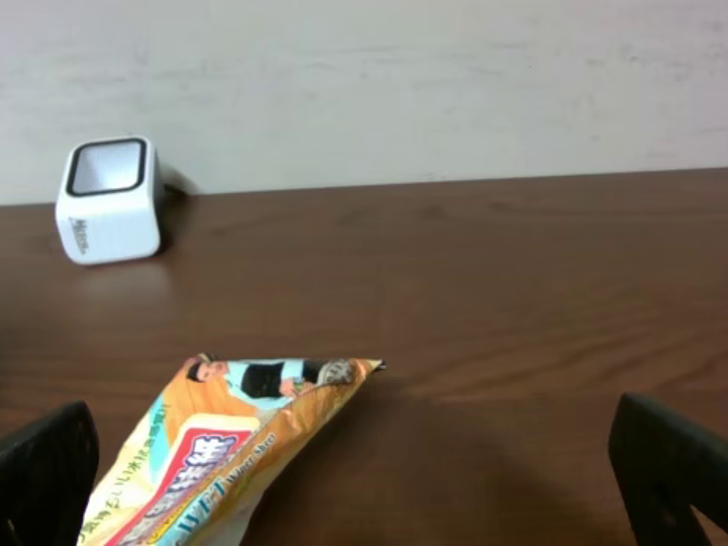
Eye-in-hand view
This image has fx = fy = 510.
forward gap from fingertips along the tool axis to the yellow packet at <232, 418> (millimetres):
124
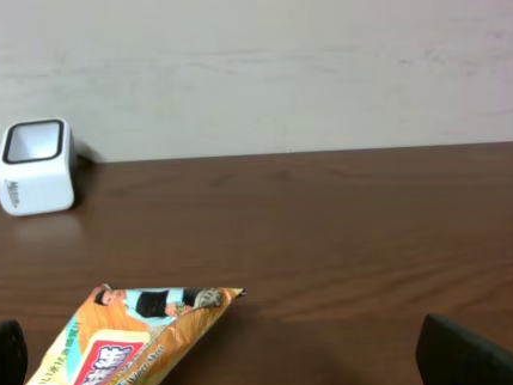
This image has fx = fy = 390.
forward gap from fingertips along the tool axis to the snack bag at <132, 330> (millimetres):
125
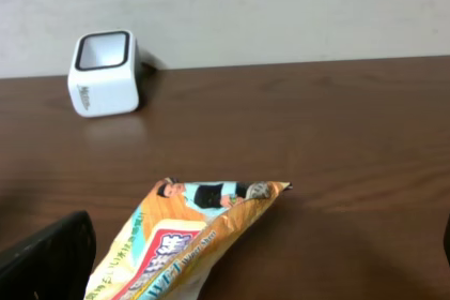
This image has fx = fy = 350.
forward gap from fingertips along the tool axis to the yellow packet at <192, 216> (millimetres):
128
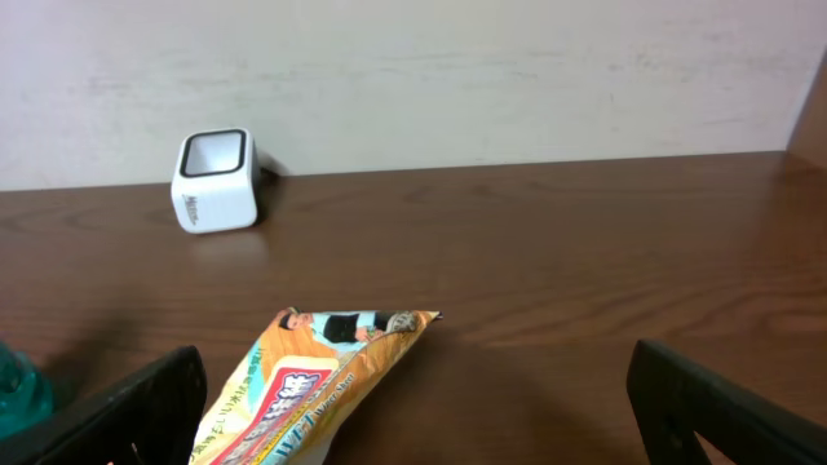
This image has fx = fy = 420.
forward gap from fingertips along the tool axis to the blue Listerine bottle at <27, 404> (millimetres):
118
